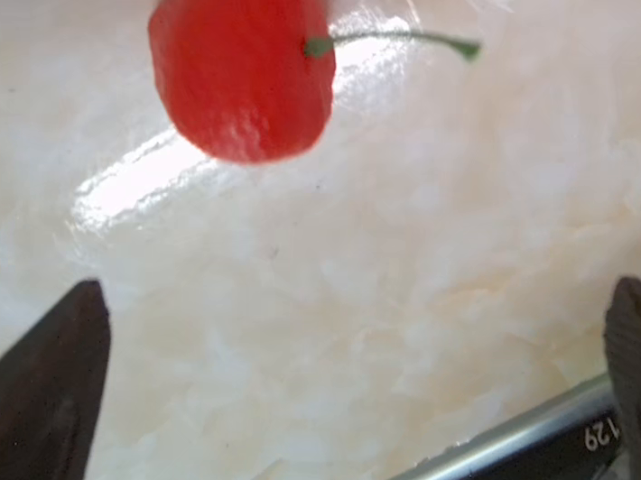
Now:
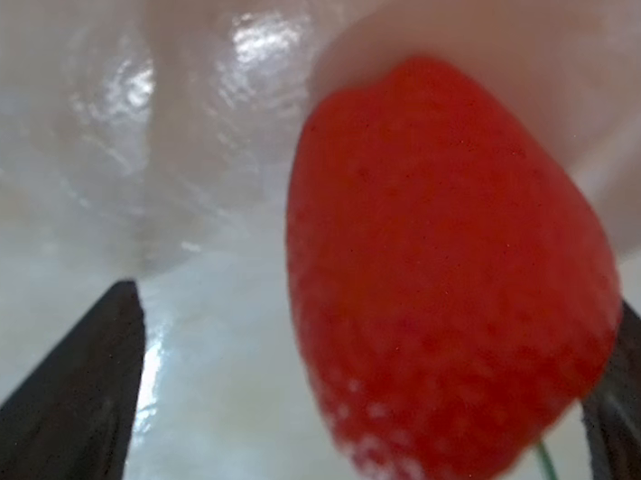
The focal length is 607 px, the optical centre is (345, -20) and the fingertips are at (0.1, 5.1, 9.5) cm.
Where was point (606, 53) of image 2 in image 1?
out of view
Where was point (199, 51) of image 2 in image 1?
out of view
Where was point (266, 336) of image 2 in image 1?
[118, 124]
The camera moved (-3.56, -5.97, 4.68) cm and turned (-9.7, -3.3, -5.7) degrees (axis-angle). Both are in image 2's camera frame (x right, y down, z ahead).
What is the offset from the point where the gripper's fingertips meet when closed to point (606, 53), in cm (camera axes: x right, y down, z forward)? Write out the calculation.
Match in image 1: out of view, so can't triangulate
Depth by eye: about 8.4 cm
Right of the camera = (x - centre x) * depth / focal length = (606 - 345) * 8.4 / 607 = 3.6 cm
Down from the camera = (y - centre y) * depth / focal length = (53 - (-20)) * 8.4 / 607 = 1.0 cm
Offset = (right, down, depth) - fingertips = (3.6, 1.0, 8.4) - (0.1, 5.1, 9.5) = (3.5, -4.1, -1.1) cm
Would the fingertips close on that exact spot? no
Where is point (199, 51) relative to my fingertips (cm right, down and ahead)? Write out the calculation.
Match in image 1: out of view, so can't triangulate
Depth by eye: about 8.4 cm
Right of the camera = (x - centre x) * depth / focal length = (199 - 345) * 8.4 / 607 = -2.0 cm
Down from the camera = (y - centre y) * depth / focal length = (51 - (-20)) * 8.4 / 607 = 1.0 cm
Offset = (right, down, depth) - fingertips = (-2.0, 1.0, 8.4) - (0.1, 5.1, 9.5) = (-2.1, -4.1, -1.1) cm
Would the fingertips close on that exact spot? no
